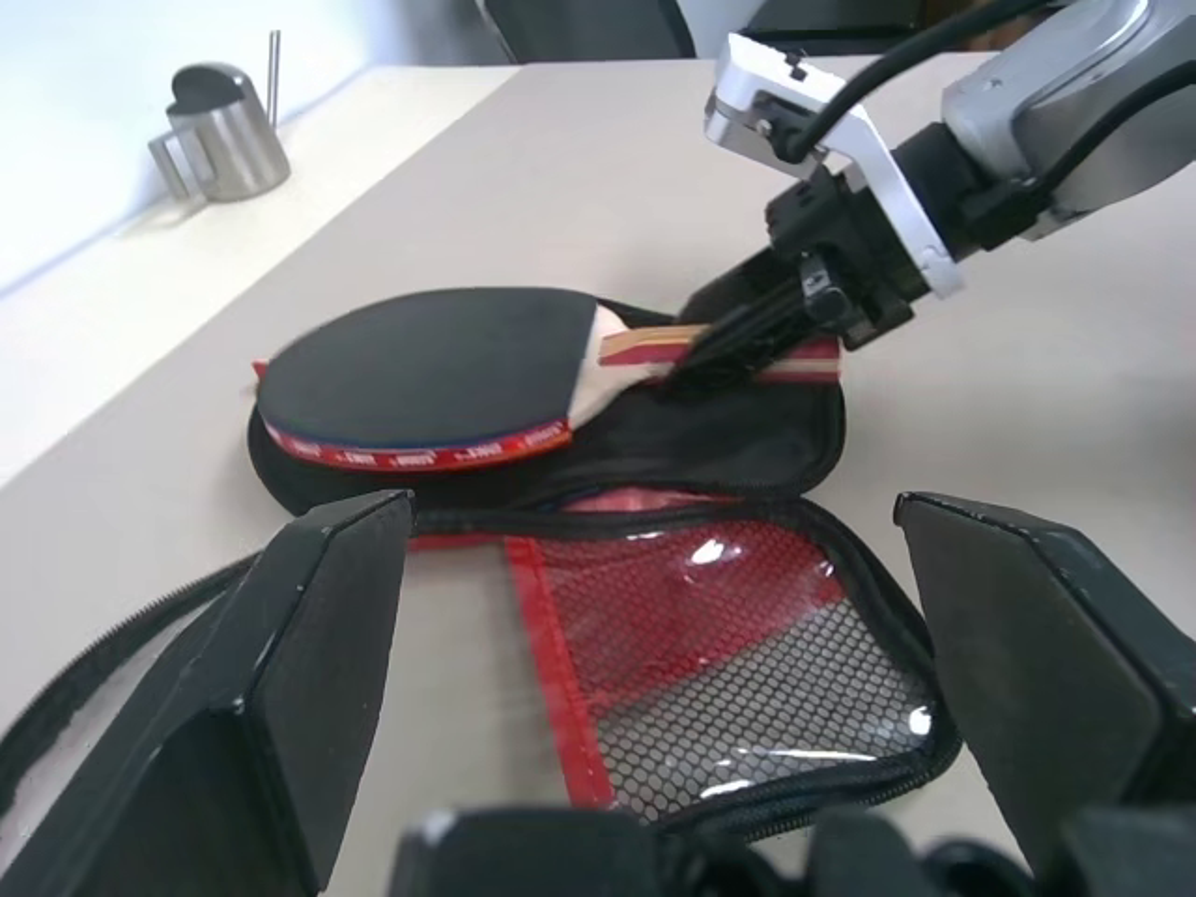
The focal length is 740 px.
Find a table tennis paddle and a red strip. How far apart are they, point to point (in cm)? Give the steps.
Table tennis paddle: at (563, 354), depth ~ 32.1 cm
Red strip: at (546, 438), depth ~ 28.7 cm
Offset in the image plane ~ 3.8 cm
Depth offset = 32.1 - 28.7 = 3.4 cm
Total distance = sqrt(offset in the image plane**2 + depth offset**2) = sqrt(3.8**2 + 3.4**2) = 5.1 cm
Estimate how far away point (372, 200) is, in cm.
57.7
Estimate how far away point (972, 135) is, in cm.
23.4
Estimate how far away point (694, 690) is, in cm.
22.1
